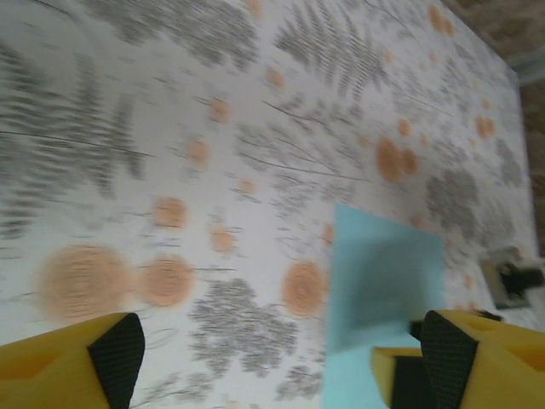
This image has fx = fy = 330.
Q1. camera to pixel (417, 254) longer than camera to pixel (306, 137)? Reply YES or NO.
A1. YES

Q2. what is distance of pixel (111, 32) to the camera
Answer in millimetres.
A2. 186 millimeters

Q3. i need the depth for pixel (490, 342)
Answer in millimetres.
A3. 69 millimeters

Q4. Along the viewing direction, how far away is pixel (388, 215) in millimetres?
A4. 334 millimeters

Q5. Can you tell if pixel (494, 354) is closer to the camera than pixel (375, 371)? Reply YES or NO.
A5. YES

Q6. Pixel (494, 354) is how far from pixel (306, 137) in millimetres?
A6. 227 millimeters

